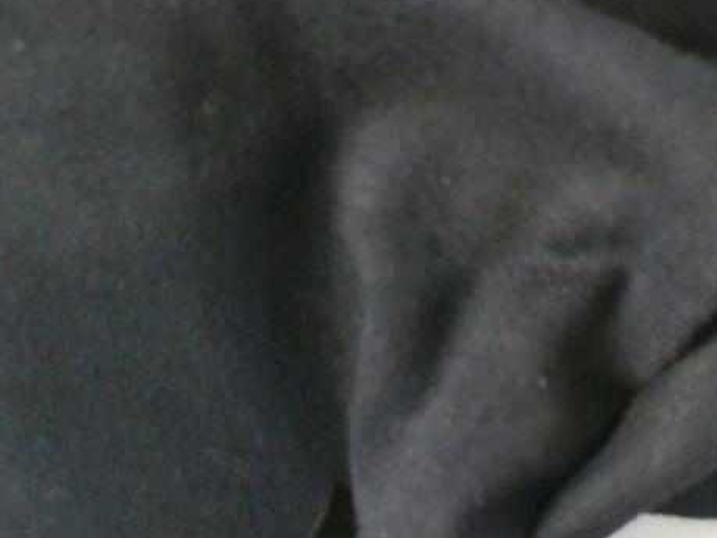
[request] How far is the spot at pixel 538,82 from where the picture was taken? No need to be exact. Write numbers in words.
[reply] Twelve centimetres.
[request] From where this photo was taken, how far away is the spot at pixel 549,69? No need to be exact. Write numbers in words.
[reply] Twelve centimetres.
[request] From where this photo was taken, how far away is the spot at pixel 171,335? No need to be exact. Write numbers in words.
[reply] Fourteen centimetres.
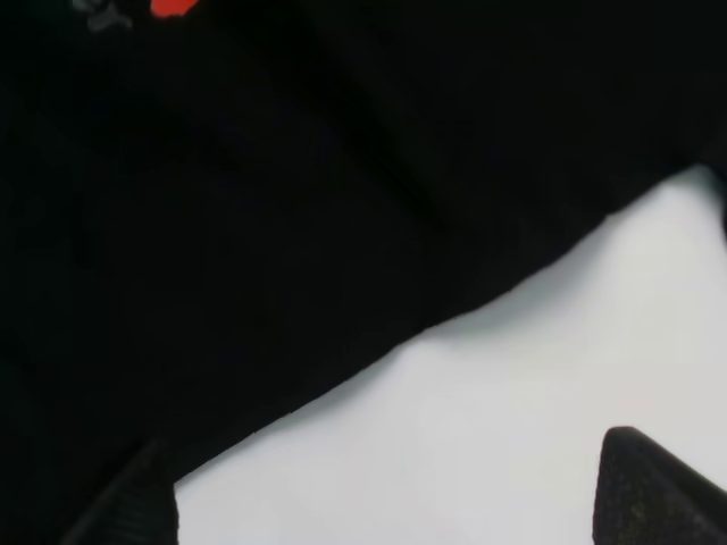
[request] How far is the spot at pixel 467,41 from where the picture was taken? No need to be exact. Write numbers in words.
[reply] Twenty centimetres.
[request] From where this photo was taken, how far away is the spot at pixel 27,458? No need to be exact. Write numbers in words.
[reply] Twenty-three centimetres.
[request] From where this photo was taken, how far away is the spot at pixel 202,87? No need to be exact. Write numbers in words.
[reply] Twenty centimetres.
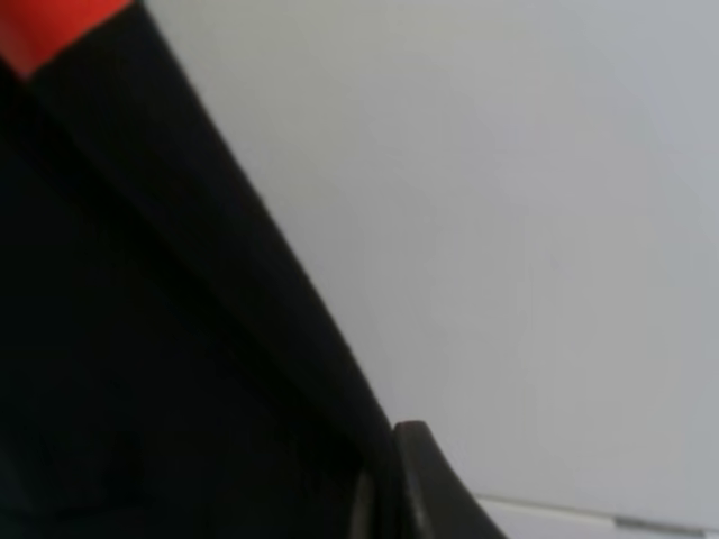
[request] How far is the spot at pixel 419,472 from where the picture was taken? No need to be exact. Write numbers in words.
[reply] Ten centimetres.
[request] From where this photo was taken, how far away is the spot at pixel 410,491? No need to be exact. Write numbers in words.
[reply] Nine centimetres.
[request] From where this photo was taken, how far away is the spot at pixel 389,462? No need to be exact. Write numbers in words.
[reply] Ten centimetres.
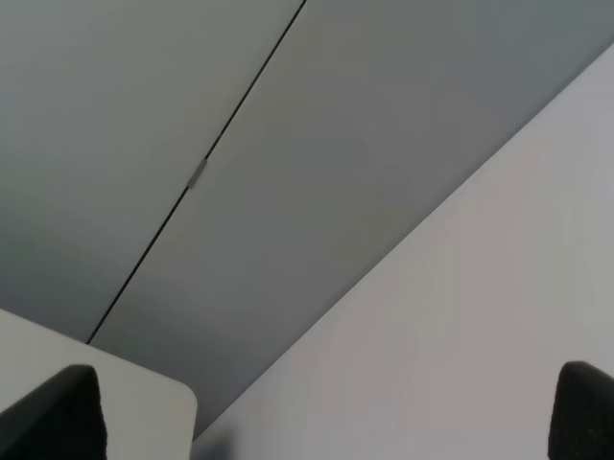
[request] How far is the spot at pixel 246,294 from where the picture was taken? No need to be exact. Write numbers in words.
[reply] Eighty-four centimetres.
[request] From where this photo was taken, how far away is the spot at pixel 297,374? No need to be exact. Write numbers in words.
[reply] Eighty-five centimetres.
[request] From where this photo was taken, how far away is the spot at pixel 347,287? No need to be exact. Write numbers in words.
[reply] Eighty-five centimetres.
